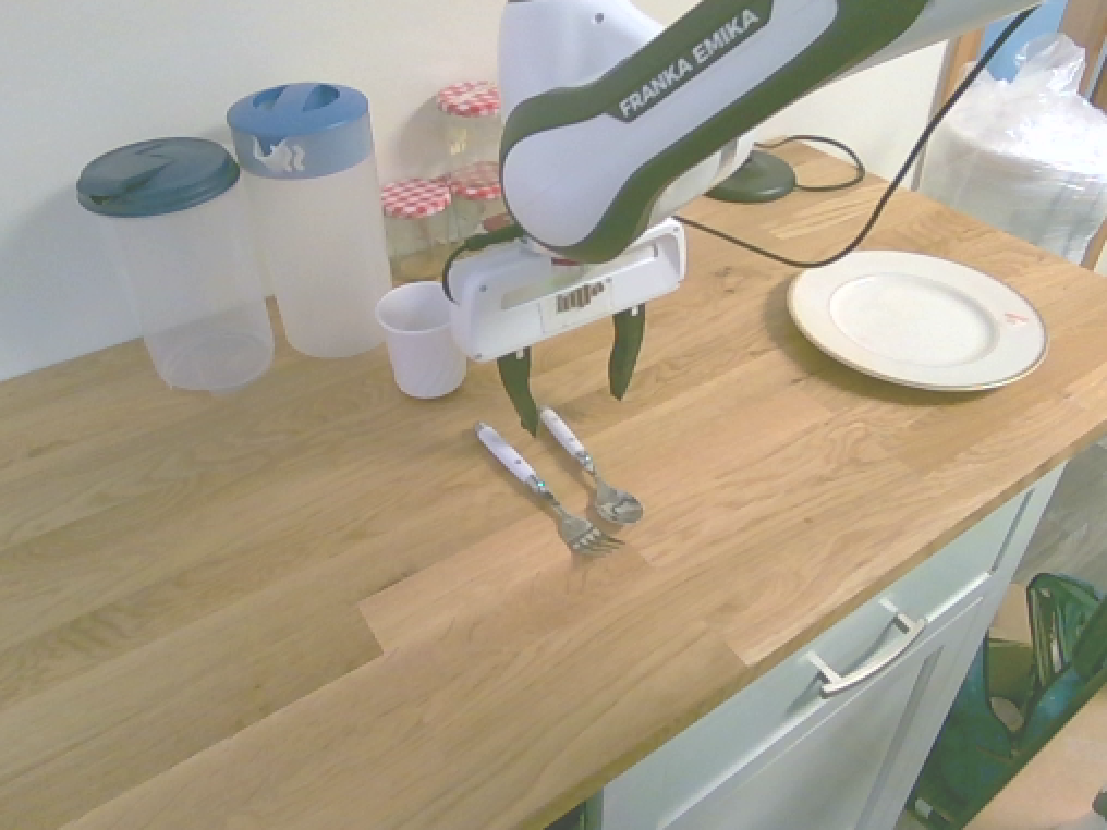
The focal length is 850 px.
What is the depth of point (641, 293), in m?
0.687
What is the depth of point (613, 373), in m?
0.745
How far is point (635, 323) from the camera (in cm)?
71.1
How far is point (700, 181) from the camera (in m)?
0.497
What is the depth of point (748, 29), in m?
0.368
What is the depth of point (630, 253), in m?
0.665
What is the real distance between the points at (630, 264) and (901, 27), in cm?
33.8
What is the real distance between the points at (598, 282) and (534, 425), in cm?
13.6
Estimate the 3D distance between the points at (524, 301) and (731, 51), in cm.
28.9
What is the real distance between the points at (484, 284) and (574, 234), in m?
0.155
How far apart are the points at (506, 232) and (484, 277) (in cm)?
3.8
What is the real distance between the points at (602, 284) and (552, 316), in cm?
4.8
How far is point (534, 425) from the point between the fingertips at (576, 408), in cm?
4.9
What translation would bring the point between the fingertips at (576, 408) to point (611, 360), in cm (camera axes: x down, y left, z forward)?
-4.2, -3.0, 0.1
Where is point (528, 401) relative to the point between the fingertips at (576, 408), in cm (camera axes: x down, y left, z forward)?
-0.8, 4.0, -4.8
